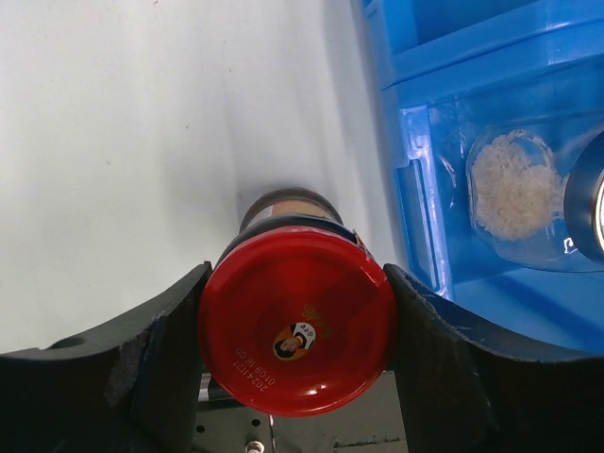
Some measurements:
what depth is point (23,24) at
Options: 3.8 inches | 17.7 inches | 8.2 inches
8.2 inches

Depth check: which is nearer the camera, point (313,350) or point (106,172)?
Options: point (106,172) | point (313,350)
point (313,350)

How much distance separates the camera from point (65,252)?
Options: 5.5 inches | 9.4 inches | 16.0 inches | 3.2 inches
9.4 inches

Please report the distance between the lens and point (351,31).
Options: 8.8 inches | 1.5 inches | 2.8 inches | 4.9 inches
8.8 inches

